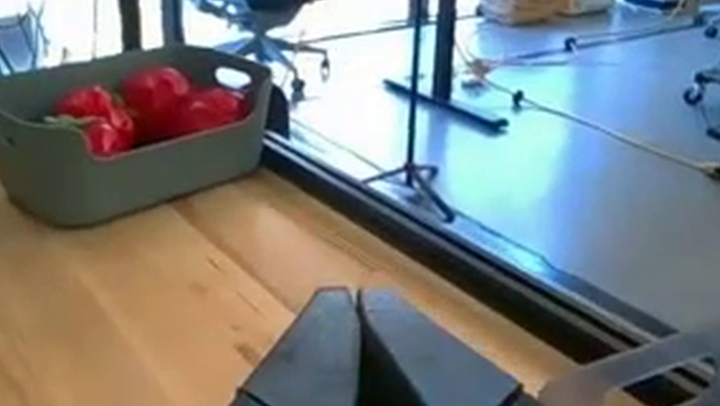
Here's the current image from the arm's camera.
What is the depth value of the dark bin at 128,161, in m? 0.538 m
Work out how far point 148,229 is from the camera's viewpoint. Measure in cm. 54.5 cm
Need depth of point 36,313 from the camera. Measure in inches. 17.5 in
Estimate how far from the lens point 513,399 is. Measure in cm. 7.5 cm
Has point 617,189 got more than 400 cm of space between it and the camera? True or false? false
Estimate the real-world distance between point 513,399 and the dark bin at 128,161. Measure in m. 0.495 m
